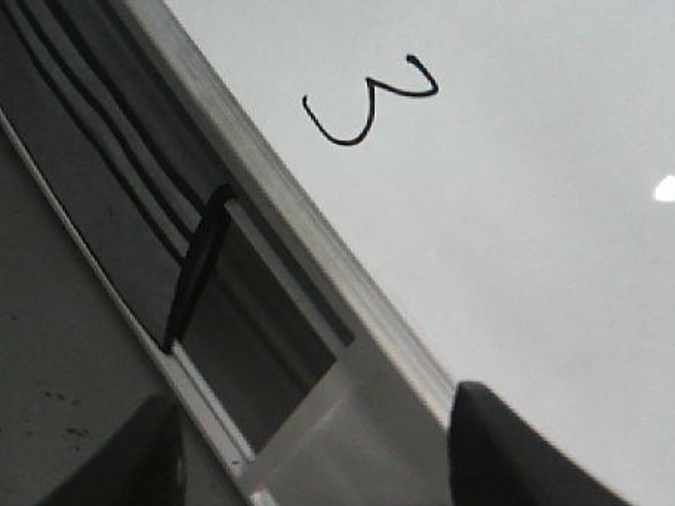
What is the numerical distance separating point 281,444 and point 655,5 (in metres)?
0.427

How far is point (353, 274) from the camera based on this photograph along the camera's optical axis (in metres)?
0.362

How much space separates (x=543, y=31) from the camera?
1.033 ft

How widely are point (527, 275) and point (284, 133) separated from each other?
0.468 feet

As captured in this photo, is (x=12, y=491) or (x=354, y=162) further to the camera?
(x=12, y=491)

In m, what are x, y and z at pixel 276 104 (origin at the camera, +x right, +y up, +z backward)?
(-0.032, 0.078, -0.377)

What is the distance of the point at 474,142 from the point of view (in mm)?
331

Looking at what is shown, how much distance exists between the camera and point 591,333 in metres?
0.314

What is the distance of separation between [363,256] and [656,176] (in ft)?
0.445

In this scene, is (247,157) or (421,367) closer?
(421,367)

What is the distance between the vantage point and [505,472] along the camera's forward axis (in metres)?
0.090

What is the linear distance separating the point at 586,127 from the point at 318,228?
0.135 m

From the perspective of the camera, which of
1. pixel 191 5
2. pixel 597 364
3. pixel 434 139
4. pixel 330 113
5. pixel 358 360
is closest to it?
pixel 597 364

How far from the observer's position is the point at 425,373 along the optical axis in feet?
1.142

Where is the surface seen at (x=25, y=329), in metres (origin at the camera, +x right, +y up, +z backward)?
(-0.485, -0.118, -1.126)

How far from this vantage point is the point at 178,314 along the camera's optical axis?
2.102ft

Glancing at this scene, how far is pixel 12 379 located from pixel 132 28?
81.4 cm

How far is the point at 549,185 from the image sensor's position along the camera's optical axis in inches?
12.50

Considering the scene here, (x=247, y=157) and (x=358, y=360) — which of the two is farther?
(x=358, y=360)

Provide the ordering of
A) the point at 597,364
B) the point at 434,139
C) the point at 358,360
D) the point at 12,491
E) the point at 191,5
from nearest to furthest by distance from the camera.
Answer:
the point at 597,364
the point at 434,139
the point at 191,5
the point at 358,360
the point at 12,491

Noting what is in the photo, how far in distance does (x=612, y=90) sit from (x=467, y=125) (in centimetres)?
6.2

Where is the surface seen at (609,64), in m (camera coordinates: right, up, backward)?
(0.112, 0.078, -0.303)

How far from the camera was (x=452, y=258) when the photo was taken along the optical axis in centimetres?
34.0
